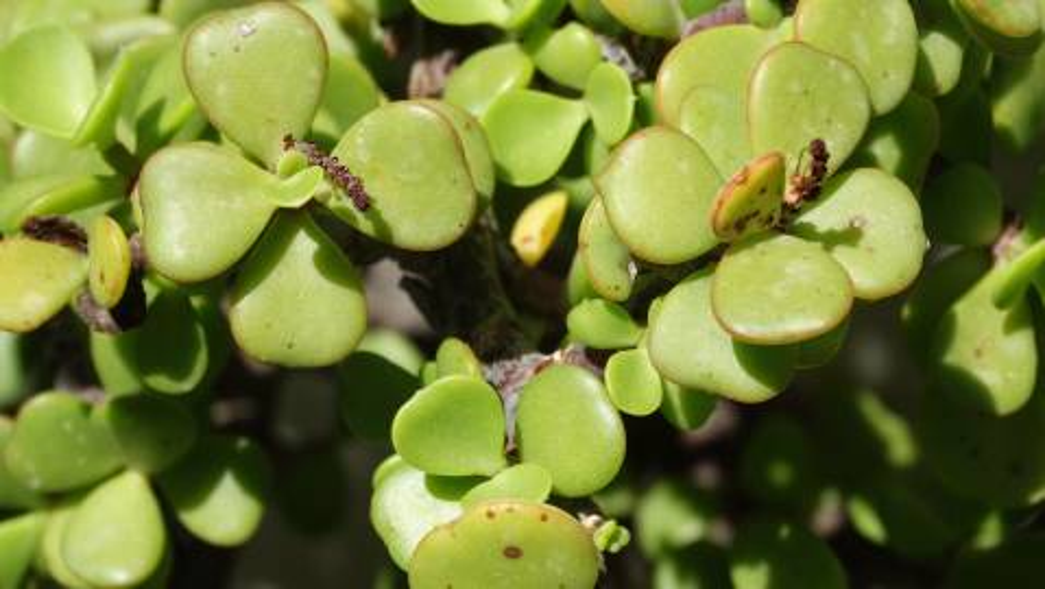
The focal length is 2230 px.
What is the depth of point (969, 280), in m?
0.27
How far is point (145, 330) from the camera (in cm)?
25.4
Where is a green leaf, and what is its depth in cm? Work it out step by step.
Location: (297, 297)
Edge pixels: (289, 212), (306, 365)
Apparent span = √((306 − 289)² + (365 − 212)²) = 154 px
Physical span ≈ 1.6 cm
Distance from the camera = focal length × physical span ÷ apparent span = 2230 × 1.6 ÷ 154 = 23.2 cm
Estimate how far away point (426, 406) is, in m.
0.23
